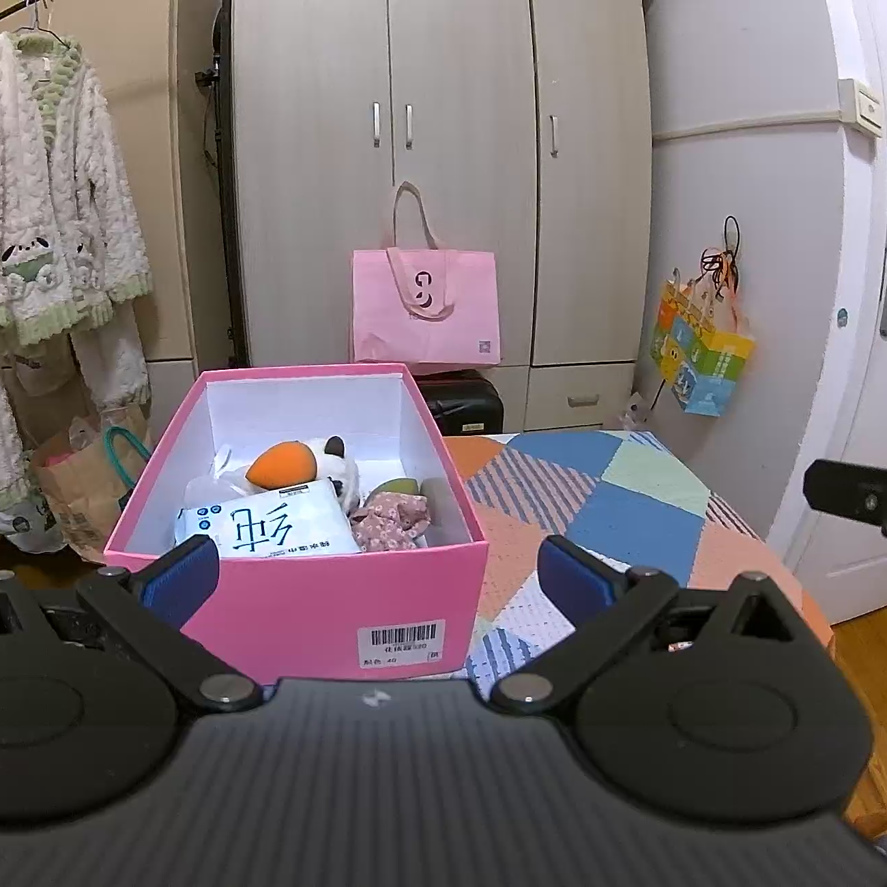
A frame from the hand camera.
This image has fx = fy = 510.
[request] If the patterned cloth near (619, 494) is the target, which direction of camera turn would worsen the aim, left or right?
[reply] left
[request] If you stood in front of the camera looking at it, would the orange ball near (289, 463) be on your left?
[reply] no
